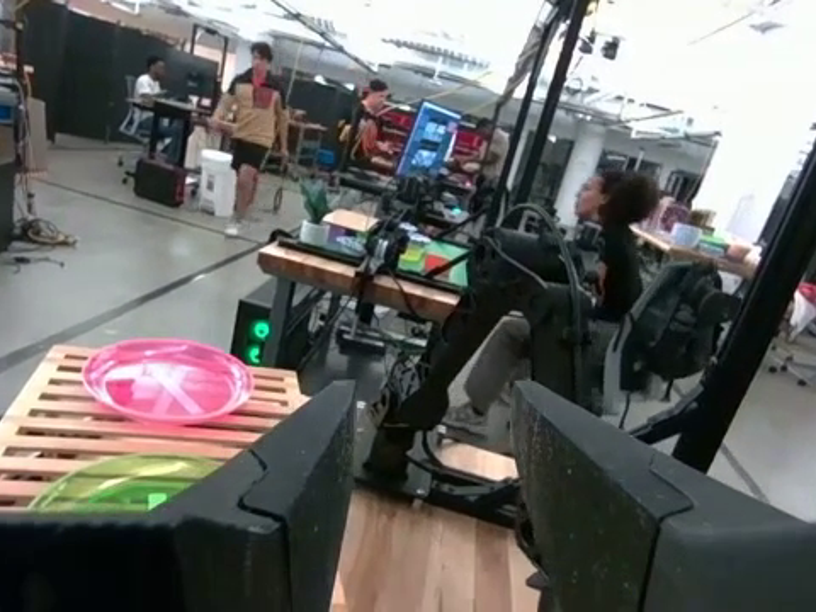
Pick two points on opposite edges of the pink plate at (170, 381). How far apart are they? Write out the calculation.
True size ≈ 15.3 cm
Edges: (84, 381), (252, 381)
Size in pixels = 252 − 84 = 168 px
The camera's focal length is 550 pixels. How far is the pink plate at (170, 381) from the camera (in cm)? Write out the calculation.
Depth = focal length × true size / size in pixels = 550 × 15.3 / 168 = 50.1 cm
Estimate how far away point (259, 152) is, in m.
5.02
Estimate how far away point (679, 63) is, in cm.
455.4
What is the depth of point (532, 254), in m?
0.54
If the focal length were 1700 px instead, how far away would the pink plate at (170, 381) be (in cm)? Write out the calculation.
Depth = focal length × true size / size in pixels = 1700 × 15.3 / 168 = 154.8 cm
